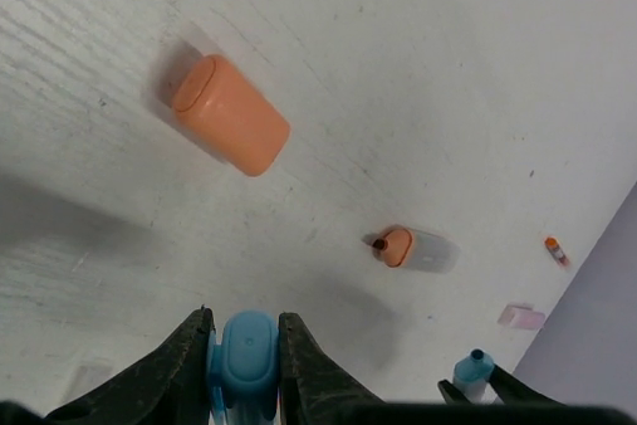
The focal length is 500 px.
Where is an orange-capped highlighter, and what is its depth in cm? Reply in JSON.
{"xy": [216, 102], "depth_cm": 14.4}
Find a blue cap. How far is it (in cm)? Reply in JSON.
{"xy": [241, 364], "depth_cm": 11.5}
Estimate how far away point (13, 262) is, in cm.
14.5
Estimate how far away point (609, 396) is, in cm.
69.1
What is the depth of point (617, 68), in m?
0.408
